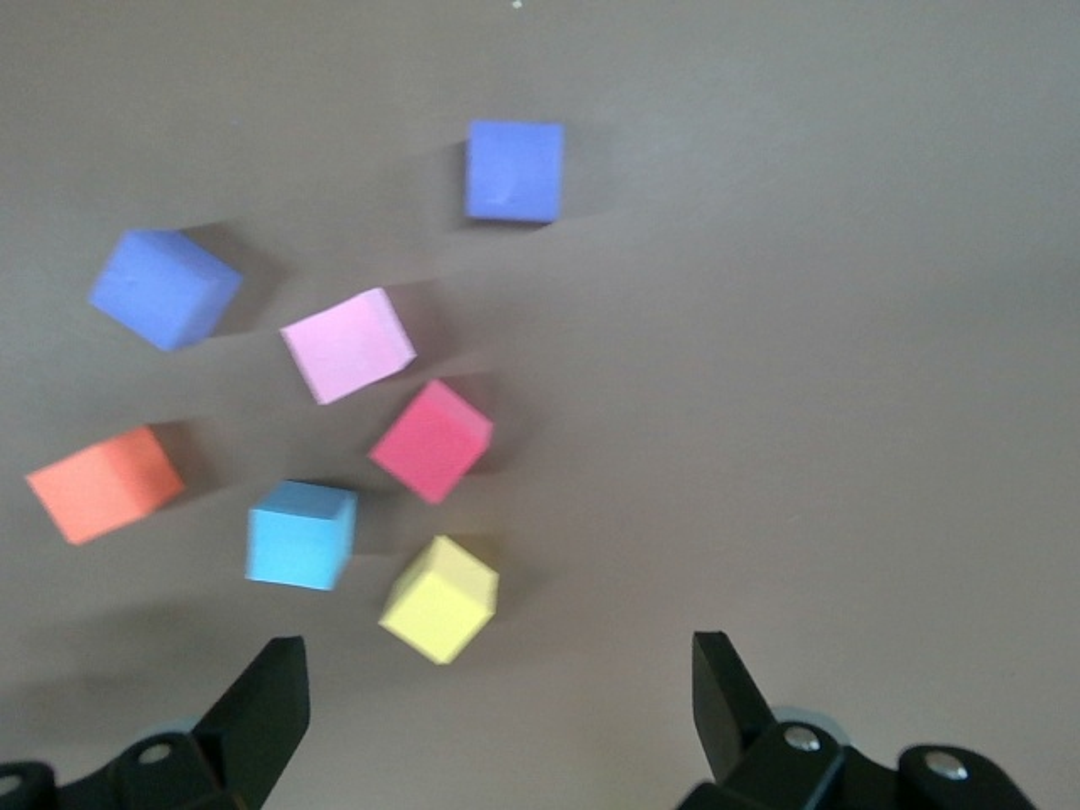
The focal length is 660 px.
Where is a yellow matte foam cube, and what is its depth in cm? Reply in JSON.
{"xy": [441, 603], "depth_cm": 50.1}
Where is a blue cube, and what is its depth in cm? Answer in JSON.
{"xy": [171, 291], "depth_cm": 44.1}
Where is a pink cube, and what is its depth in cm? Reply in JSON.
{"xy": [441, 434], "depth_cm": 46.9}
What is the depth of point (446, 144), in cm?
47.4
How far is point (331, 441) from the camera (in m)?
0.533
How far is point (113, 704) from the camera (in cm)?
59.1
